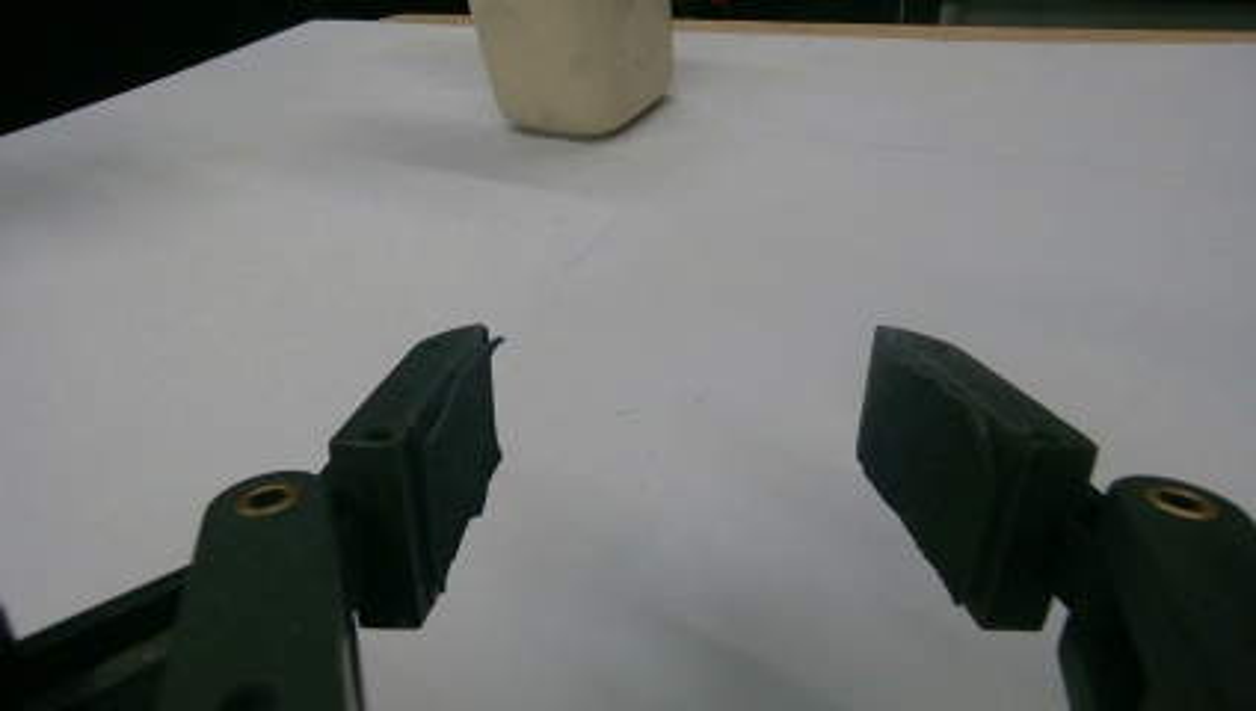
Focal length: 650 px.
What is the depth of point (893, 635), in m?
0.125
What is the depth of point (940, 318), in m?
0.191
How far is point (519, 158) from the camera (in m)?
0.321
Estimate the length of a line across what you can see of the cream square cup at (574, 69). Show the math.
True span: about 9.7 cm
Edge pixels: (487, 69), (673, 69)
Apparent span = 673 - 487 = 186 px
